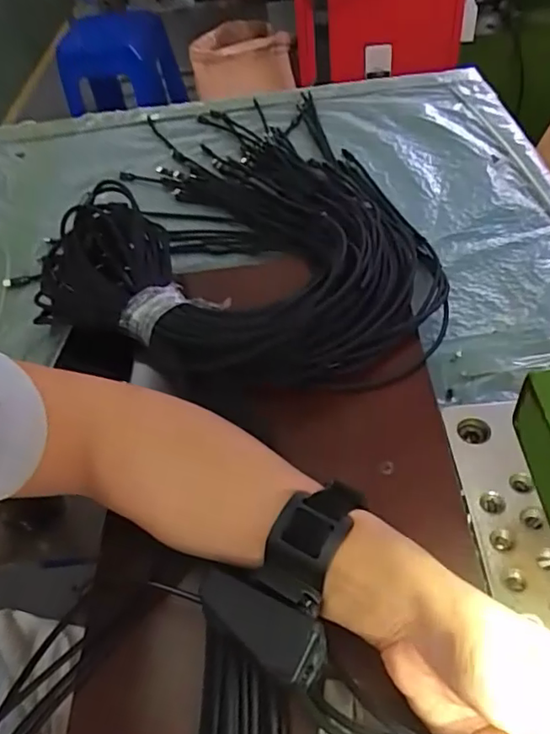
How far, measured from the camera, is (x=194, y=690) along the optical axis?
320 millimetres

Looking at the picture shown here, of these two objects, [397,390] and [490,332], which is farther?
[490,332]

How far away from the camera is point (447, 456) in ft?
1.242

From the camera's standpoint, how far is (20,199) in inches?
29.00

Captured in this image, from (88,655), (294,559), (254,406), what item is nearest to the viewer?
(294,559)

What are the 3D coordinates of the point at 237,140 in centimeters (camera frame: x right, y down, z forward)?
(-4.7, -29.4, 75.9)

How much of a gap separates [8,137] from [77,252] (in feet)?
1.460

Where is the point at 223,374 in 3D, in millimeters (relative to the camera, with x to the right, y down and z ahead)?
(-36, 6, 406)

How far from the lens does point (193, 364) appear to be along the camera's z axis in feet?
1.347

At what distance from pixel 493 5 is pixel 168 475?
7.937ft

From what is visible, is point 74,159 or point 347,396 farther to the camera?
point 74,159

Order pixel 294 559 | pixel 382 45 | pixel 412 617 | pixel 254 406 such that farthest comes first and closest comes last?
pixel 382 45 > pixel 254 406 > pixel 294 559 > pixel 412 617

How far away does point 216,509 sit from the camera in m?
0.308

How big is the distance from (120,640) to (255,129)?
64.4 cm

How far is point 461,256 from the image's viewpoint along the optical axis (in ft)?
1.829

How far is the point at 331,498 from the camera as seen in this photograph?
11.60 inches

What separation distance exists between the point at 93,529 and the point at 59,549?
54mm

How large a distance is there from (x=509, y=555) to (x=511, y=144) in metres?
0.537

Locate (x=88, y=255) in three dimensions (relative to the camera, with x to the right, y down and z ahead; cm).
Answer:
(-16.7, -10.0, 52.9)

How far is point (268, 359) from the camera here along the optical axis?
1.328 ft

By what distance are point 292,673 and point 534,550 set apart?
0.529 ft

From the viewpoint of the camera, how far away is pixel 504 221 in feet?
1.905

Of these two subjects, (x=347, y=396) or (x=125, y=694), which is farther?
(x=347, y=396)
